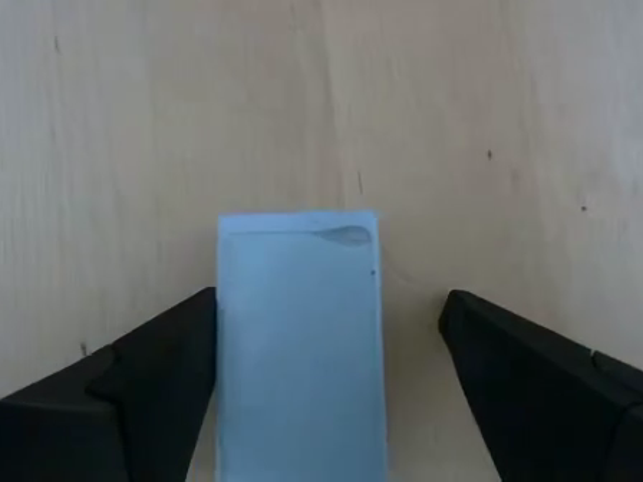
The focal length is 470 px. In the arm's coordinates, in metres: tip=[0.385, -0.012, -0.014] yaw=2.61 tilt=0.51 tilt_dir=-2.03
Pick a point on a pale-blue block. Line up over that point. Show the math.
Pale-blue block: pixel (299, 346)
Spot straight below the gripper: (334, 309)
Offset right in the image ~ -0.008 m
Offset up in the image ~ -0.007 m
Image right, in the arm's axes = (cos(yaw), sin(yaw)) = (cos(2.61), sin(2.61)) = (-0.862, 0.507)
Image up, in the arm's axes = (-sin(yaw), cos(yaw)) = (-0.507, -0.862)
Move = offset right * image right + offset up * image up = -0.008 * (-0.862, 0.507) + (-0.007) * (-0.507, -0.862) = (0.010, 0.002) m
Target = tip + move = (0.385, -0.012) + (0.010, 0.002) = (0.395, -0.010) m
Length of the move = sqrt(0.010**2 + 0.002**2) = 0.010 m
Lined up already (within 0.02 m)? 0.010 < 0.02, so yes
